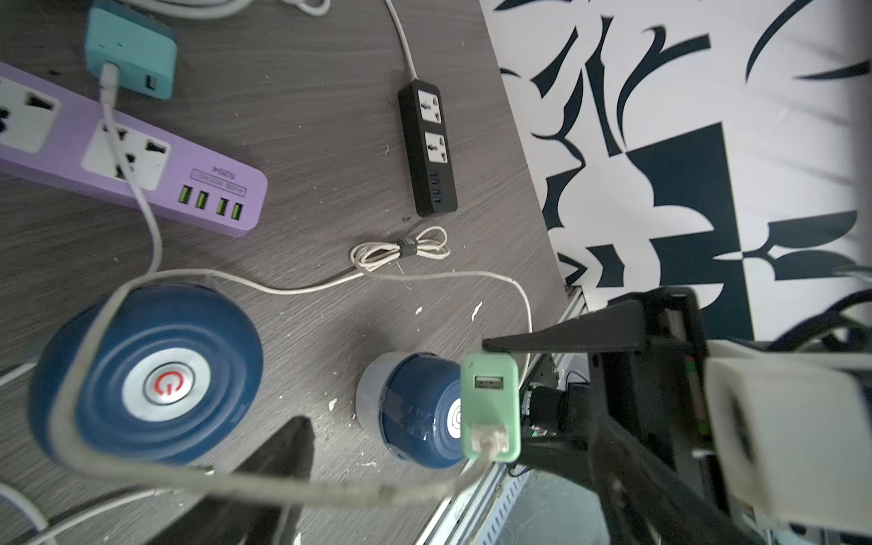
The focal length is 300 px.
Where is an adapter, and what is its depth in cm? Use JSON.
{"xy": [489, 406], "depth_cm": 12.6}
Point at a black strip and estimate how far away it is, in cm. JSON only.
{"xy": [427, 146], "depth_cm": 38.4}
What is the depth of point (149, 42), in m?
0.205
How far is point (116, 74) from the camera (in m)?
0.193
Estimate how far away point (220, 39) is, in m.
0.263
